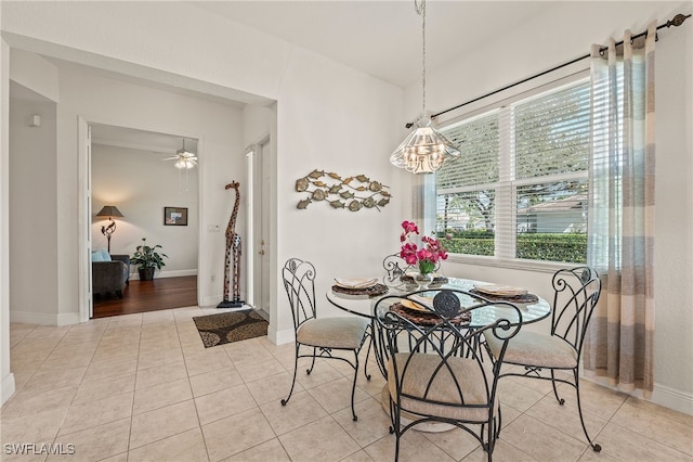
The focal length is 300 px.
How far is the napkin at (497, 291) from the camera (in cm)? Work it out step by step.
Opposite edges: (474, 288), (527, 293)
True size ≈ 34.0 cm
Size in pixels = √((527 - 474)² + (293 - 288)²) = 53 px
Depth = focal length × true size / size in pixels = 300 × 34.0 / 53 = 192.5 cm
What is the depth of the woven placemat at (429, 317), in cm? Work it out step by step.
Opposite edges: (389, 309), (469, 322)
True size ≈ 39.7 cm
Size in pixels = √((469 - 389)² + (322 - 309)²) = 81 px
Depth = focal length × true size / size in pixels = 300 × 39.7 / 81 = 147.0 cm
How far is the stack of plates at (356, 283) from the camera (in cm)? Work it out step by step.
Opposite edges: (334, 284), (377, 283)
True size ≈ 31.3 cm
Size in pixels = √((377 - 334)² + (284 - 283)²) = 43 px
Depth = focal length × true size / size in pixels = 300 × 31.3 / 43 = 218.4 cm
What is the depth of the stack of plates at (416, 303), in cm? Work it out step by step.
Opposite edges: (400, 300), (432, 305)
True size ≈ 17.7 cm
Size in pixels = √((432 - 400)² + (305 - 300)²) = 32 px
Depth = focal length × true size / size in pixels = 300 × 17.7 / 32 = 165.9 cm
